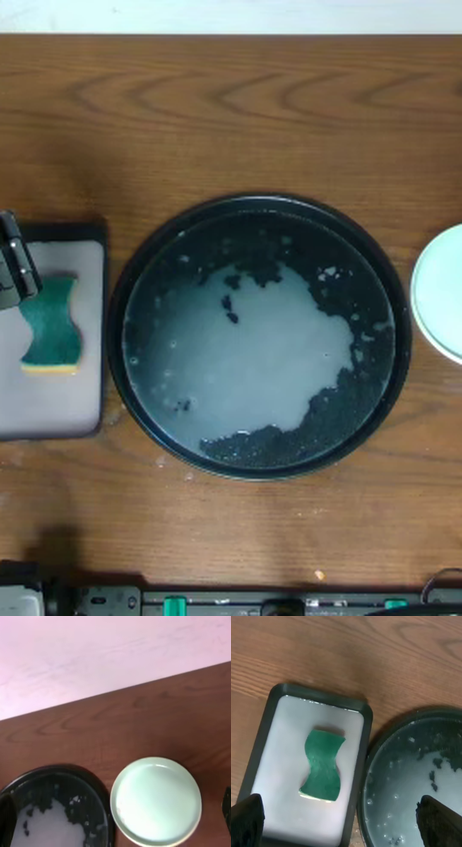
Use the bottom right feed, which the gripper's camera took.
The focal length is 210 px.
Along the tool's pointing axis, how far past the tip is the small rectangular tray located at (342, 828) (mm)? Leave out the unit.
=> 180
